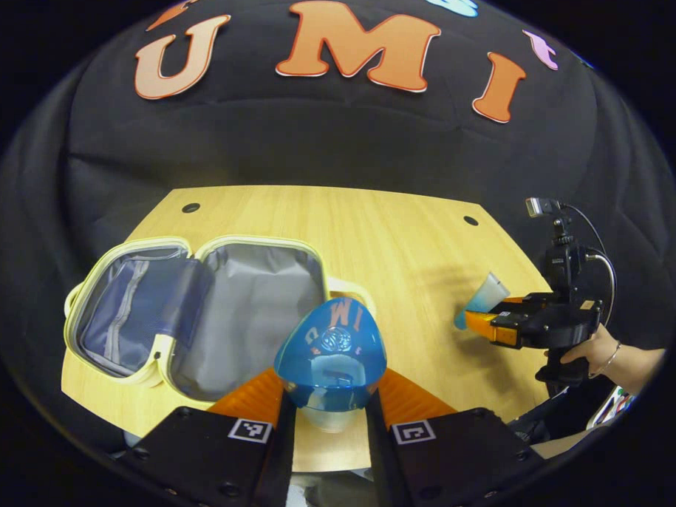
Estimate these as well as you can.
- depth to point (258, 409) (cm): 8
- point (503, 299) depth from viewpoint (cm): 31
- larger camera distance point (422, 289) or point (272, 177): point (272, 177)
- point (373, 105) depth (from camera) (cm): 50
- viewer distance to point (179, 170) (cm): 57
